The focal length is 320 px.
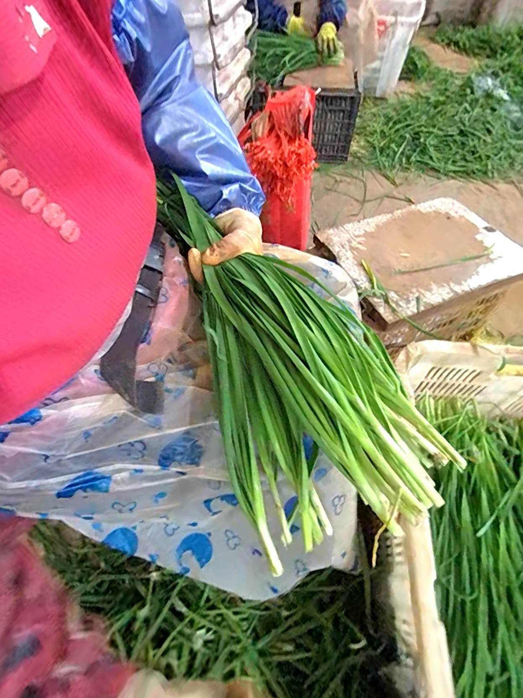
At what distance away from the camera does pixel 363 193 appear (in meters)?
1.288

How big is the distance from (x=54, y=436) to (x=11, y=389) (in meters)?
0.096

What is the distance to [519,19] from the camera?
65.58 inches

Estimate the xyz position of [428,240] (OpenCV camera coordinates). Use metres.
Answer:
(0.401, -0.261, 0.762)

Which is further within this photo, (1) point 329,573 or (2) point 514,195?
(2) point 514,195

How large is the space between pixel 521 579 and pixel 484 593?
57 millimetres

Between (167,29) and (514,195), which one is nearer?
(167,29)

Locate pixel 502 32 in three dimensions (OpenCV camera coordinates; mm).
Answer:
(1339, -1757, 1764)

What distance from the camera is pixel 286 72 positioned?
120.0 cm

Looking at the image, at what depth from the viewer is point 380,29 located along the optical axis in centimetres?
140.7

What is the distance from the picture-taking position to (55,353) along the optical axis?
19.9cm

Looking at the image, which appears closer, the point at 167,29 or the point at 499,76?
the point at 167,29

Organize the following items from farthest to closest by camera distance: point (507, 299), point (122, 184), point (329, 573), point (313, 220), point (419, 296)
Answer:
point (313, 220) → point (507, 299) → point (419, 296) → point (329, 573) → point (122, 184)

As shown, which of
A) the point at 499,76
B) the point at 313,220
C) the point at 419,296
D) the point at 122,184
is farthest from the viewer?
the point at 499,76

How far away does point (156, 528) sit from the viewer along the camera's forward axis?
43.2 centimetres

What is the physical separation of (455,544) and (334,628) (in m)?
0.225

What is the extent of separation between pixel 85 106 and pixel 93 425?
0.797 feet

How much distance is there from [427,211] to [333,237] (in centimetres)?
28.1

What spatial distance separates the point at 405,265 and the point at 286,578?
64.6 cm

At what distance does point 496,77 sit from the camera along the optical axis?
53.46 inches

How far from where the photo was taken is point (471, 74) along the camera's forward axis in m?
1.540

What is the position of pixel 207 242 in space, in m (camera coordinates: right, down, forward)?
(-0.061, -0.121, 0.361)

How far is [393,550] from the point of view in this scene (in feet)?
1.518
